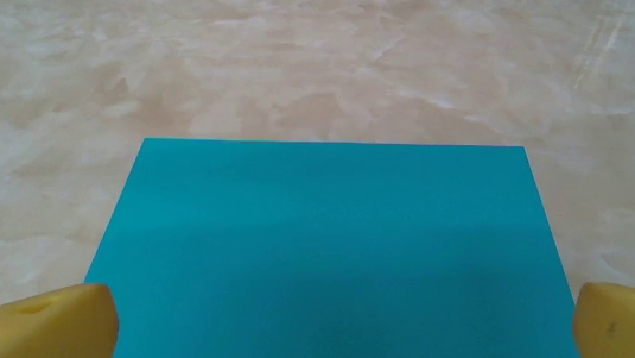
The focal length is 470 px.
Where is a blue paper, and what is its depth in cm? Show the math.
Pixel: (285, 275)
Opposite edges: (88, 275), (564, 275)
Size in pixels = 564 - 88 = 476 px
Real size ≈ 19.4 cm
Depth = focal length × real size / size in pixels = 470 × 19.4 / 476 = 19.2 cm
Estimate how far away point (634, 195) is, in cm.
21.9
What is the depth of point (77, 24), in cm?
31.4
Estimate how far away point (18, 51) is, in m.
0.29
